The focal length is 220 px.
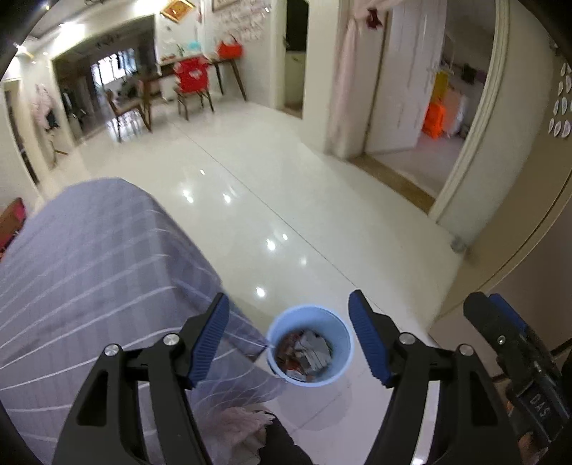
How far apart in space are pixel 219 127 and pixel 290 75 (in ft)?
3.798

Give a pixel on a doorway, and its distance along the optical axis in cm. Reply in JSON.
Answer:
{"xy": [429, 150], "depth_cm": 199.9}

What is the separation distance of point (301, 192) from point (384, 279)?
711 millimetres

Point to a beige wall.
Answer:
(529,258)

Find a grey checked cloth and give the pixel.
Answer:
(89, 272)

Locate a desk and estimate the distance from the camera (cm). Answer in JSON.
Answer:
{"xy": [163, 73], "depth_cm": 175.7}

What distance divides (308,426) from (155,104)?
15.504ft

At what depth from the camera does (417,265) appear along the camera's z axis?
1.007m

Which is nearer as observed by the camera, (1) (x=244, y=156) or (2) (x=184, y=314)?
(2) (x=184, y=314)

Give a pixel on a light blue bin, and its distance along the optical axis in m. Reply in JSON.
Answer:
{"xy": [309, 345], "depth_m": 0.686}

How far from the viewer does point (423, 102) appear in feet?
4.933

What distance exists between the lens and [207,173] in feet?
4.745

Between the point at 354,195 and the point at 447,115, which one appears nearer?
the point at 354,195

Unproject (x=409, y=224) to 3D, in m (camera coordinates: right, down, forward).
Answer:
(0.736, -0.093, 1.202)

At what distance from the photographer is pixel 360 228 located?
1155 mm

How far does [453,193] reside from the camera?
1025mm

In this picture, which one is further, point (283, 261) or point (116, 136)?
point (116, 136)

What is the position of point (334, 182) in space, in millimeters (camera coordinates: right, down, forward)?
(305, -378, 1414)

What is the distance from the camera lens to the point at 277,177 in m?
1.424

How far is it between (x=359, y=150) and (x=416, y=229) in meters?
0.878

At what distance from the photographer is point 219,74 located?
8.858 feet

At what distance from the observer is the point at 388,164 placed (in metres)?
1.655
